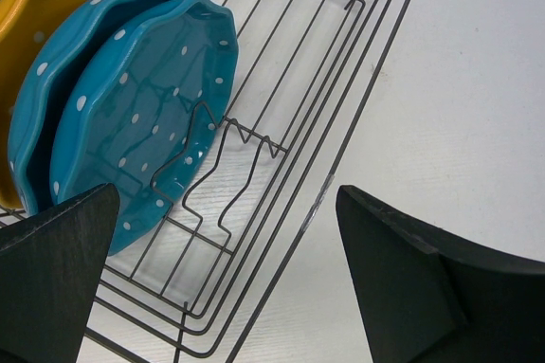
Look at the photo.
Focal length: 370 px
left/right shift for the rack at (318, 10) (meters; count left as positive): -0.092
gripper lateral delta to the orange-yellow plate at (8, 44) (meters; count left as positive): 0.115
camera depth of the orange-yellow plate at (8, 44) (meters): 0.189
